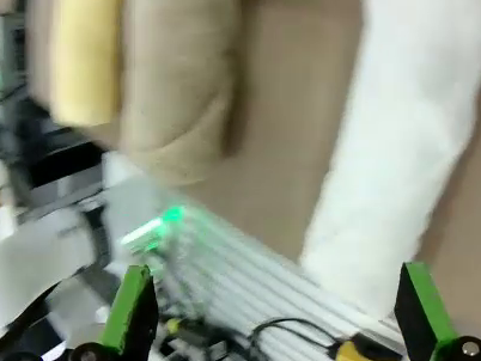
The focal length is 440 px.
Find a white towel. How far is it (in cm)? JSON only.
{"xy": [408, 123], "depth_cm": 22.8}
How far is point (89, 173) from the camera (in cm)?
209.0
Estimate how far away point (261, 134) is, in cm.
38.6
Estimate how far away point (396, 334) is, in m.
0.534
